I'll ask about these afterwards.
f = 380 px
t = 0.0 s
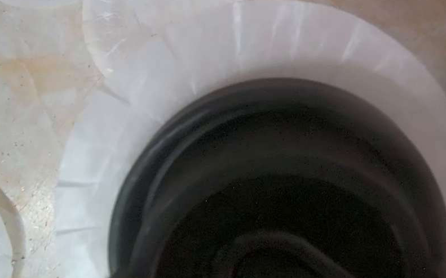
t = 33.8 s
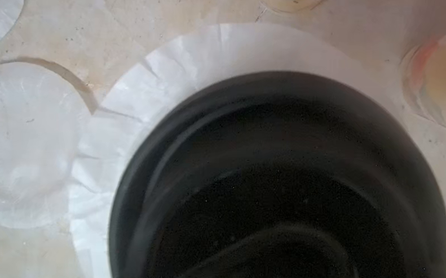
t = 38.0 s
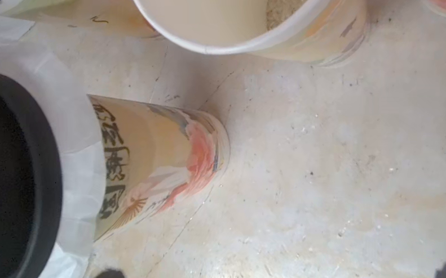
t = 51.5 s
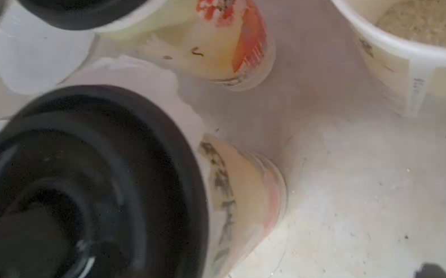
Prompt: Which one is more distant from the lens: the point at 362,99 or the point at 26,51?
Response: the point at 26,51

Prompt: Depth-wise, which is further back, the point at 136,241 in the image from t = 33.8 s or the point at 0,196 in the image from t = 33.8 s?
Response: the point at 0,196 in the image from t = 33.8 s

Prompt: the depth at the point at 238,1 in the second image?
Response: approximately 28.9 centimetres

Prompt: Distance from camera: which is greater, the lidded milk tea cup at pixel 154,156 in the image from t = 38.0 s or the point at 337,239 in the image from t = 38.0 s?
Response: the point at 337,239 in the image from t = 38.0 s

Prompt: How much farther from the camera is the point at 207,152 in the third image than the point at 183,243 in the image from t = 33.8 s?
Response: 18.5 centimetres

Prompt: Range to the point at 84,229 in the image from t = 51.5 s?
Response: approximately 12.1 centimetres

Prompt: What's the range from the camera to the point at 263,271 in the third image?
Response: approximately 30.8 centimetres

